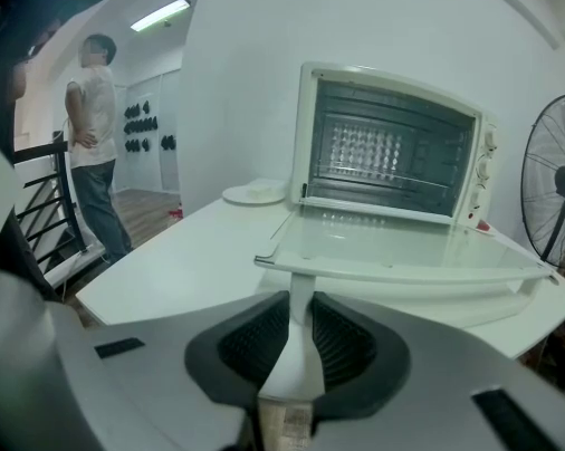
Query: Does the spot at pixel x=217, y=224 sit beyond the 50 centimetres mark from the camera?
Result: no
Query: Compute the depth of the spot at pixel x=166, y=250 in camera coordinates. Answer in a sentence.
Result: I'd say 19.9 centimetres.
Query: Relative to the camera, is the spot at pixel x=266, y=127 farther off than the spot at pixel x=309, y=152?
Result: yes
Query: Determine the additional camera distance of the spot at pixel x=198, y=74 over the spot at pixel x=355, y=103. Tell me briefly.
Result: 23.0 centimetres behind.
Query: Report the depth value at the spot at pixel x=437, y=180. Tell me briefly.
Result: Depth: 29.8 centimetres.
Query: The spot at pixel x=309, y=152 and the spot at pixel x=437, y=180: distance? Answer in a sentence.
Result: They're about 32.7 centimetres apart.
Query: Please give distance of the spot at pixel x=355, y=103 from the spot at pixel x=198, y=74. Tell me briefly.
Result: 66.8 centimetres
